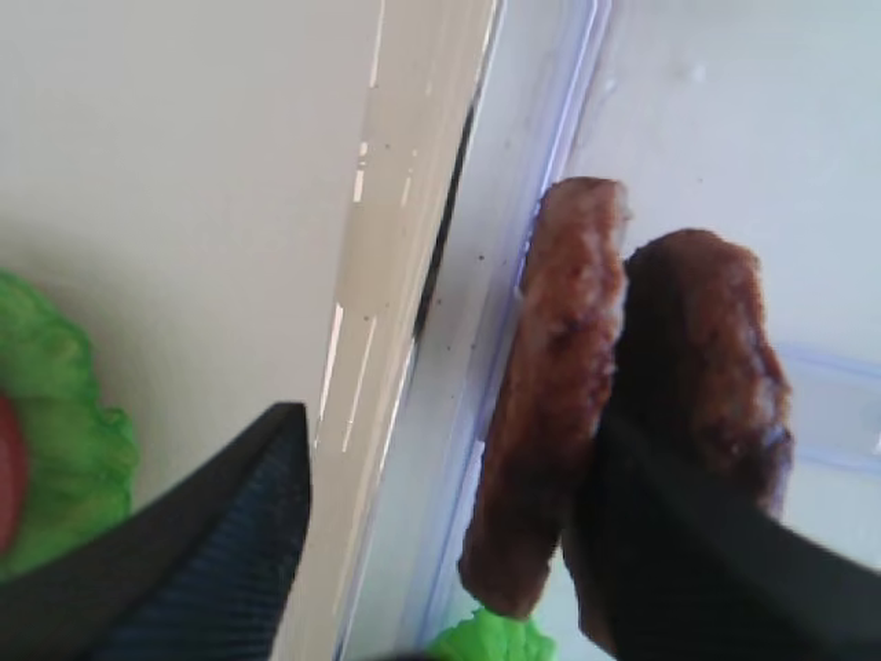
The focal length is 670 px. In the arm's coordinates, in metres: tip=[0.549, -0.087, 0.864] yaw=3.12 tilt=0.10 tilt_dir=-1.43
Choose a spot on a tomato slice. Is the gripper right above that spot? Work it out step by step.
Tomato slice: pixel (14, 455)
Going straight down, the gripper lands at: (445, 321)
Error right in the image: about -0.111 m
Error up in the image: about -0.028 m
Image right, in the arm's axes = (cos(yaw), sin(yaw)) = (cos(3.12), sin(3.12)) = (-1.000, 0.022)
Image up, in the arm's axes = (-sin(yaw), cos(yaw)) = (-0.022, -1.000)
Move = error right * image right + error up * image up = -0.111 * (-1.000, 0.022) + (-0.028) * (-0.022, -1.000) = (0.112, 0.026) m
Goal = tip + move = (0.549, -0.087) + (0.112, 0.026) = (0.661, -0.061) m
Distance to move = sqrt(0.112^2 + 0.026^2) = 0.115 m
Lined up (within 0.02 m)? 0.115 >= 0.02, so no
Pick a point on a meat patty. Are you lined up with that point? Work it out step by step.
Meat patty: pixel (560, 361)
Going straight down, the gripper lands at: (445, 321)
Error right in the image: about 0.019 m
Error up in the image: about 0.021 m (measured in the arm's xy plane; from this camera angle, the point appears below the landing spot)
Image right, in the arm's axes = (cos(yaw), sin(yaw)) = (cos(3.12), sin(3.12)) = (-1.000, 0.022)
Image up, in the arm's axes = (-sin(yaw), cos(yaw)) = (-0.022, -1.000)
Move = error right * image right + error up * image up = 0.019 * (-1.000, 0.022) + 0.021 * (-0.022, -1.000) = (-0.019, -0.021) m
Goal = tip + move = (0.549, -0.087) + (-0.019, -0.021) = (0.530, -0.108) m
Distance to move = sqrt((-0.019)^2 + (-0.021)^2) = 0.028 m
Lined up (within 0.02 m)? 0.028 >= 0.02, so no
